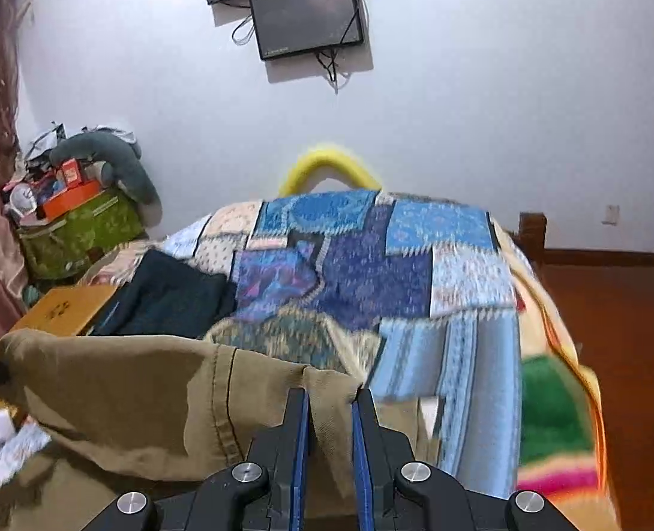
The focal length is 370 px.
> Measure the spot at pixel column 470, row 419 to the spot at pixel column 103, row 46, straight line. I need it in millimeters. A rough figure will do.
2018 millimeters
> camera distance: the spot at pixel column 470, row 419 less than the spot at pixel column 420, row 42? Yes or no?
yes
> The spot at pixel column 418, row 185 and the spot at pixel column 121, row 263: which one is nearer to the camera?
the spot at pixel column 121, row 263
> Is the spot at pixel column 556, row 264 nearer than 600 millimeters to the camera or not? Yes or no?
no
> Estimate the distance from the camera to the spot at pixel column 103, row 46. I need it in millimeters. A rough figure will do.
1335 millimeters
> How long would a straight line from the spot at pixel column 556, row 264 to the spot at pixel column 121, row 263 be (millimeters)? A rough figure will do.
1745 millimeters
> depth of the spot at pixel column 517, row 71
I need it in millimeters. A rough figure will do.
1130 millimeters
